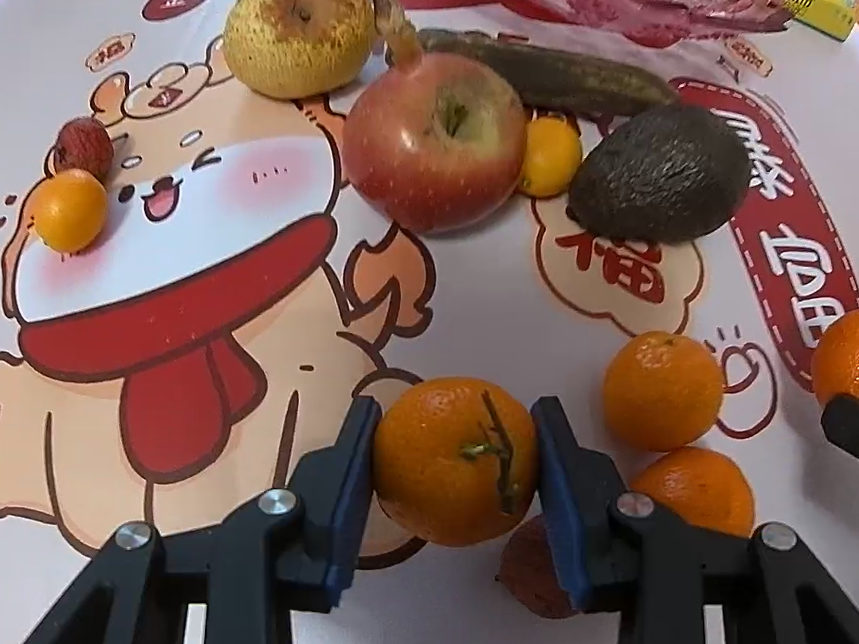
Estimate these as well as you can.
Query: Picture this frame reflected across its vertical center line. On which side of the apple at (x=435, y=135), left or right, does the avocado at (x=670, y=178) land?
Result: left
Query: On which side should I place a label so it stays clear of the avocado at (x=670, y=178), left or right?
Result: left
